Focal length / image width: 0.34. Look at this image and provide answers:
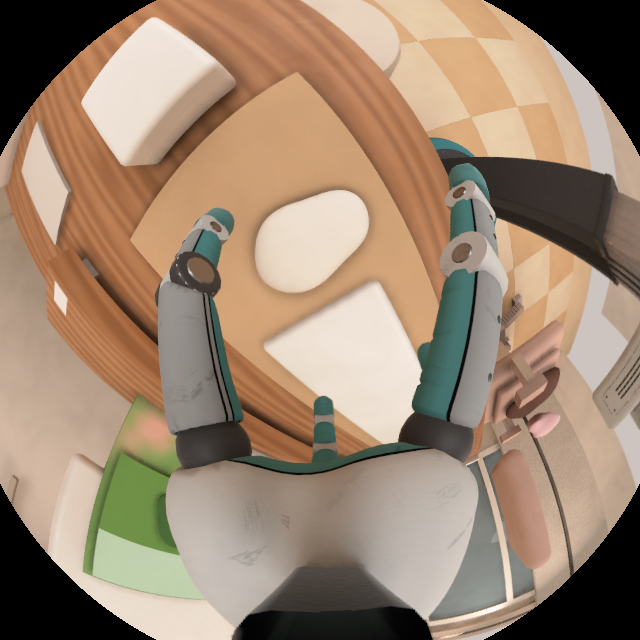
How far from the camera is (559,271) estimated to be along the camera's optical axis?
103.6cm

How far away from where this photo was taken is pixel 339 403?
51.5 cm

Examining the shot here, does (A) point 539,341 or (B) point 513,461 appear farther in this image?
(A) point 539,341

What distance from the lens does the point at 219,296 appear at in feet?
1.148

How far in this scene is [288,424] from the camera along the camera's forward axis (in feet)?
2.090

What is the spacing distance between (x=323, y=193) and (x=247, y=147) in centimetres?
12.7

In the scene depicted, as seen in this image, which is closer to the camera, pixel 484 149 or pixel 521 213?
pixel 521 213

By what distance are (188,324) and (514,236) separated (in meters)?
1.677

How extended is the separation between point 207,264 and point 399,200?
30.7 cm

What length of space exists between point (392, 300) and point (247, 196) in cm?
28.5

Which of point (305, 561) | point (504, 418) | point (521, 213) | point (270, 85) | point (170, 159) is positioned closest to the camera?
point (305, 561)

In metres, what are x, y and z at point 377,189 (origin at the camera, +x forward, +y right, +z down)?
(0.255, 0.079, -0.180)

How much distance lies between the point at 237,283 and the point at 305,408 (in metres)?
0.403

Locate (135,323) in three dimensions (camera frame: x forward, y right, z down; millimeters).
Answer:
(396, -453, 9)

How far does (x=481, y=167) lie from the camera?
1.163 ft

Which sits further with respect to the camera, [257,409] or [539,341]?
[539,341]

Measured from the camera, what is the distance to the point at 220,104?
175 millimetres

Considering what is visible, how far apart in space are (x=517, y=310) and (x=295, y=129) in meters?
1.801

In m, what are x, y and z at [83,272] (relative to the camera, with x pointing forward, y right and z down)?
(0.258, -0.514, -0.103)

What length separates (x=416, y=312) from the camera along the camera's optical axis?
0.376m

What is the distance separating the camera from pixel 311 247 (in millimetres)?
281

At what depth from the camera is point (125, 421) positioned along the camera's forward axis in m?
0.319

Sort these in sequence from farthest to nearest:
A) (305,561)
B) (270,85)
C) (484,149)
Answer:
(484,149)
(270,85)
(305,561)
